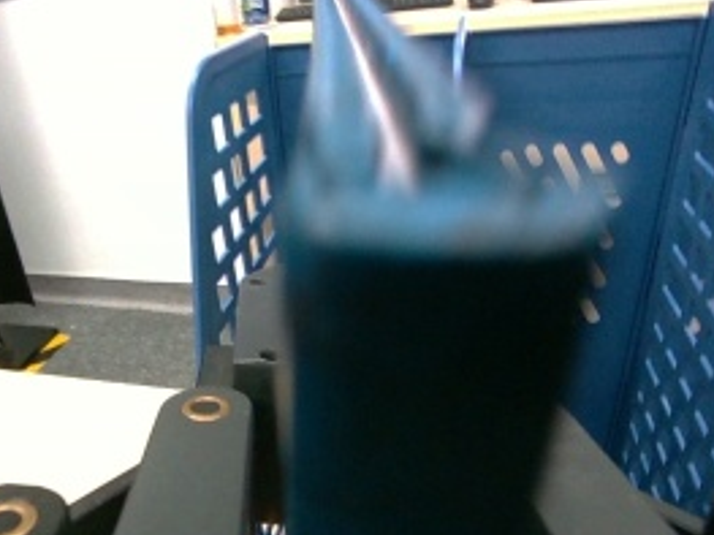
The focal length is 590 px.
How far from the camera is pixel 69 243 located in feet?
5.481

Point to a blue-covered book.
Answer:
[422, 359]

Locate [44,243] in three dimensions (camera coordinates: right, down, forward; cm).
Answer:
(-95.2, -7.6, 168.6)

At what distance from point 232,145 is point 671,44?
16.3cm

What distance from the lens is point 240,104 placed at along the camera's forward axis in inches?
8.79

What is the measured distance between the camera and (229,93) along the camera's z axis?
0.694 feet

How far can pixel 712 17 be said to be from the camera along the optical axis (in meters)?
0.218

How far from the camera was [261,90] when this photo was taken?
9.57 inches

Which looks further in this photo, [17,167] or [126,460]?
[17,167]

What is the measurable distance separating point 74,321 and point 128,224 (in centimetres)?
35.3

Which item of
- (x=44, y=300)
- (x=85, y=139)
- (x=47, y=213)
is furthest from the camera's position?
(x=44, y=300)

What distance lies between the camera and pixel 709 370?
208 mm

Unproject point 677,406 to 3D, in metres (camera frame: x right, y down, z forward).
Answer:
(0.117, 0.052, 0.235)

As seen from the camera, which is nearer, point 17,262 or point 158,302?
point 17,262

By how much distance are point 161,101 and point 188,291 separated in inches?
21.41

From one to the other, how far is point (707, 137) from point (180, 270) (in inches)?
61.50

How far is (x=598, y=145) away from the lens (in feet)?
0.822

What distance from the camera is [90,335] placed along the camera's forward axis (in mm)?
1594
